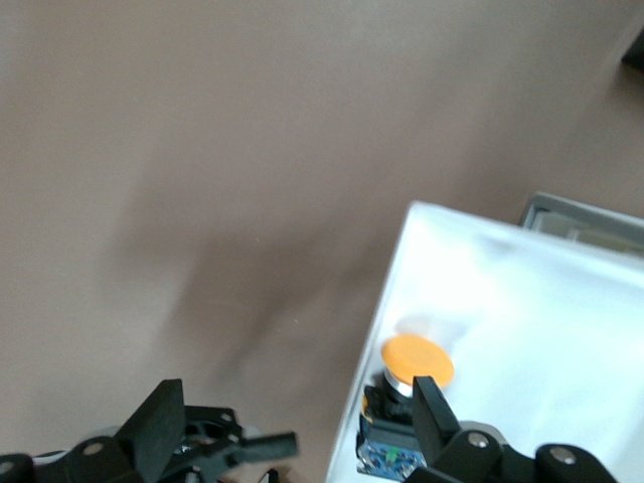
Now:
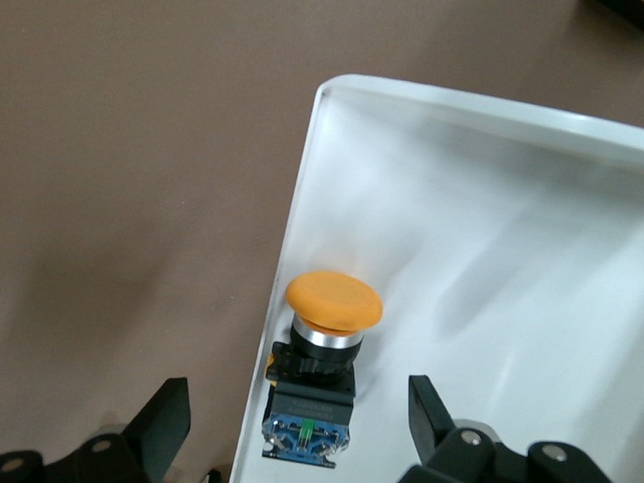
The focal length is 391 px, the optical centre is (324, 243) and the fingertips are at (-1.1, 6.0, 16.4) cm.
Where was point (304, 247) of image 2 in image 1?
[392, 316]
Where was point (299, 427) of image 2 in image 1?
[386, 452]
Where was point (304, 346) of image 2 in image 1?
[393, 394]
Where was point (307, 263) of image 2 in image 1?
[394, 328]
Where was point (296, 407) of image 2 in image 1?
[386, 437]
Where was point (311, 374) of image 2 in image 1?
[400, 416]
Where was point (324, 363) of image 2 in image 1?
[412, 408]
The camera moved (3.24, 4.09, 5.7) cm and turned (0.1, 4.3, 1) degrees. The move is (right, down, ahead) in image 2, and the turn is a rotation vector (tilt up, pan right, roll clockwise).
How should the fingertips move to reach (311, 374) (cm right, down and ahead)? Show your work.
Same point in image 1: (400, 416)
Lens distortion: small
Corrected for the turn = (400, 416) rotated by (-0.1, -4.3, -1) degrees = (373, 414)
Disparity in x = 373 - 311 = 62 px
Pixels from centre = 373 - 324 = 49 px
Depth = (focal length · move right - pixels from centre · move ahead) / disparity = (391 · 3.24 - 49 · 5.7) / 62 = (1266.84 - 279.3) / 62 = 987.54 / 62 = 15.9 cm
Right of the camera = (x - centre x) · depth / focal length = (311 - 324) · 15.9 / 391 = -0.5 cm
Down from the camera = (y - centre y) · depth / focal length = (374 - 243) · 15.9 / 391 = 5.3 cm
Offset = (right, down, depth) - fingertips = (-0.5, 5.3, 15.9) - (-1.1, 6.0, 16.4) = (0.6, -0.7, -0.5) cm
Would the fingertips close on that exact spot? yes
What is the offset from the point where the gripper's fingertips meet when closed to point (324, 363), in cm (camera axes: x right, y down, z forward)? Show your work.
Same point in image 1: (412, 408)
Lens distortion: small
Corrected for the turn = (412, 408) rotated by (-0.1, -4.3, -1) degrees = (384, 405)
Disparity in x = 384 - 324 = 60 px
Pixels from centre = 384 - 324 = 60 px
Depth = (focal length · move right - pixels from centre · move ahead) / disparity = (391 · 3.24 - 60 · 5.7) / 60 = (1266.84 - 342) / 60 = 924.84 / 60 = 15.4 cm
Right of the camera = (x - centre x) · depth / focal length = (324 - 324) · 15.4 / 391 = 0.0 cm
Down from the camera = (y - centre y) · depth / focal length = (363 - 243) · 15.4 / 391 = 4.7 cm
Offset = (right, down, depth) - fingertips = (0.0, 4.7, 15.4) - (-1.1, 6.0, 16.4) = (1.1, -1.3, -1.0) cm
Would the fingertips close on that exact spot? maybe
